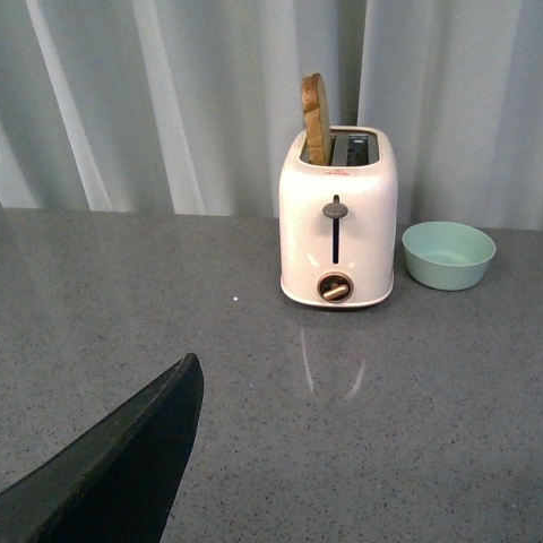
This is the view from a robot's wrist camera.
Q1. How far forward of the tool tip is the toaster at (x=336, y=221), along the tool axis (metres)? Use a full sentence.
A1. For the fingertips to be even with the toaster at (x=336, y=221), the arm must advance 0.344 m.

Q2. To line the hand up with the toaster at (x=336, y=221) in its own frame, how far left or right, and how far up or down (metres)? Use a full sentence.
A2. To center the toaster at (x=336, y=221) on the tool axis, the gripper moves 0.010 m left and 0.109 m down.

